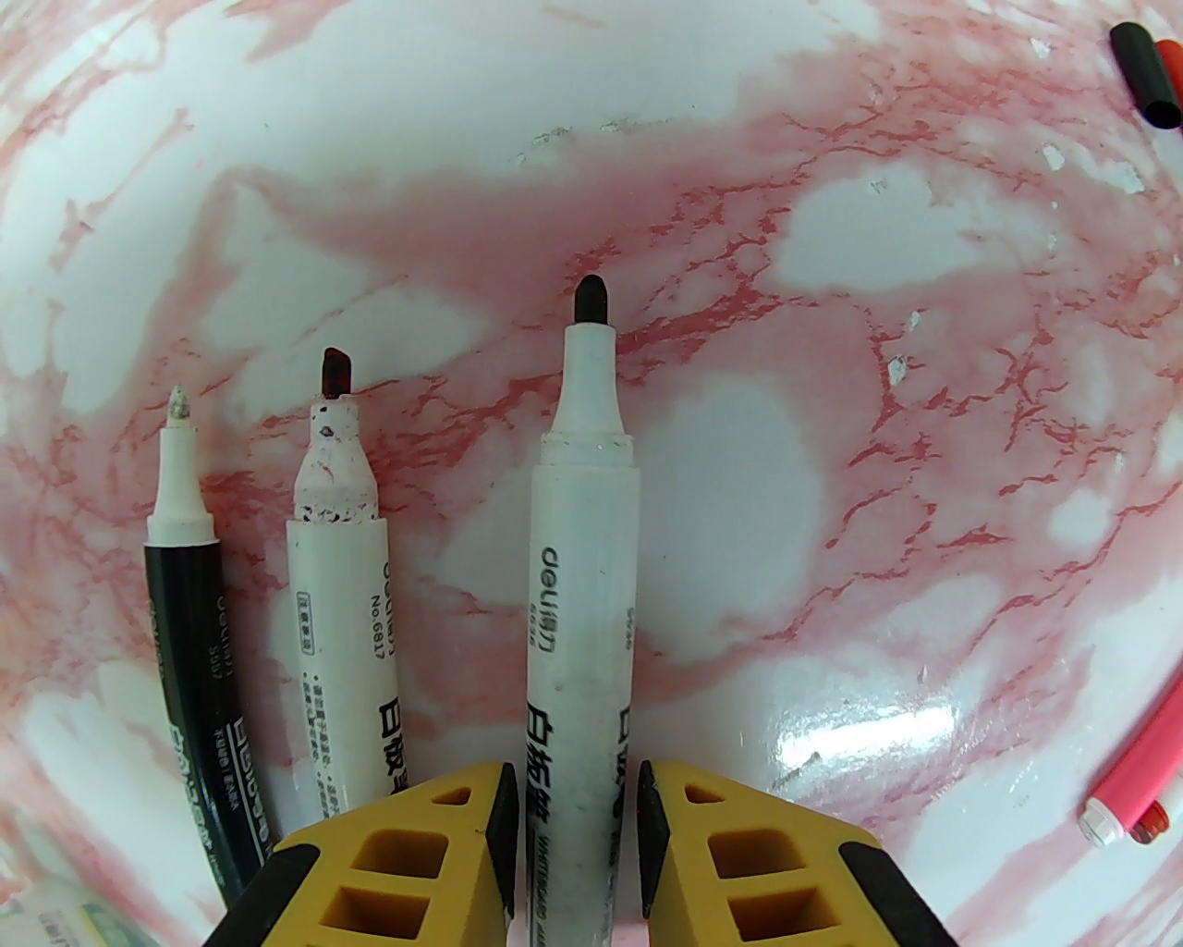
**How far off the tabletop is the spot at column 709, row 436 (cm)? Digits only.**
0.0

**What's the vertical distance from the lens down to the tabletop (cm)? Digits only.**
9.3

